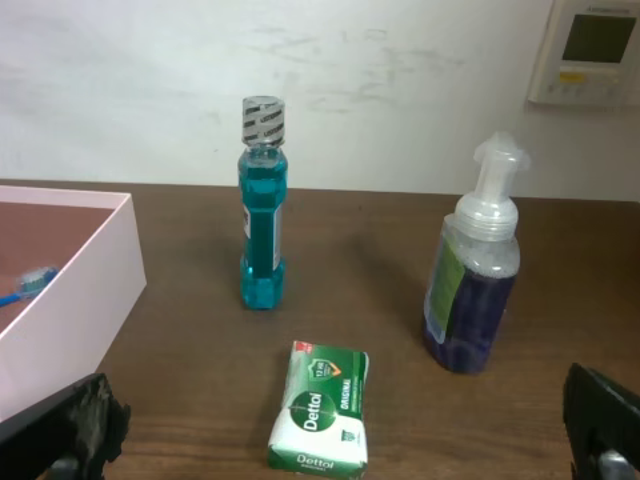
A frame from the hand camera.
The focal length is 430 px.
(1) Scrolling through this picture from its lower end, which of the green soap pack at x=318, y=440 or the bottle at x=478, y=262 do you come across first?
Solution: The green soap pack
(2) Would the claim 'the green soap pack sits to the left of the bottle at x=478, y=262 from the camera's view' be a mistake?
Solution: No
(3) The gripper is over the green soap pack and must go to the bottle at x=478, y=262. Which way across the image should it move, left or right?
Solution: Right
